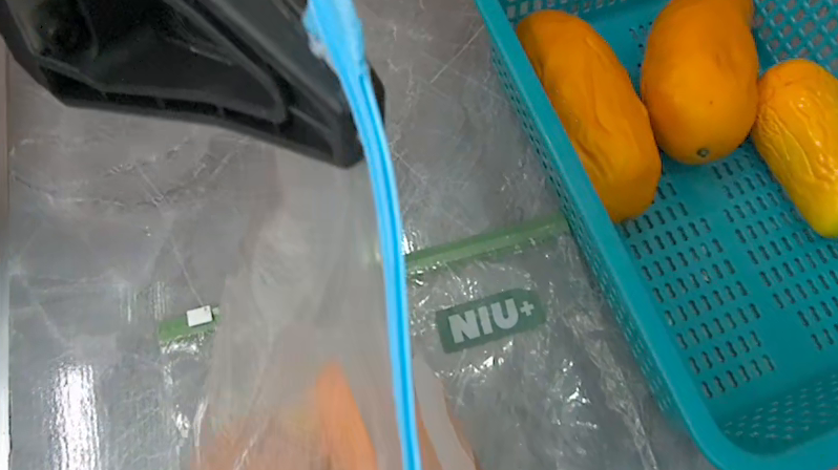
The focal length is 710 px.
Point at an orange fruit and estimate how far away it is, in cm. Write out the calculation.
Location: (698, 71)
Opposite edges: (641, 72), (758, 72)
Span in pixels = 758 - 641 = 117 px
Physical span ≈ 7.3 cm
Depth = focal length * physical span / span in pixels = 710 * 7.3 / 117 = 44.3 cm
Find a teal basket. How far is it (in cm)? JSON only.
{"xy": [811, 346], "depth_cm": 44.3}
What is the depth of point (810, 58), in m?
0.50
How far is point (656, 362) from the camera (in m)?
0.33
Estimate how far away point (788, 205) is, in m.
0.48
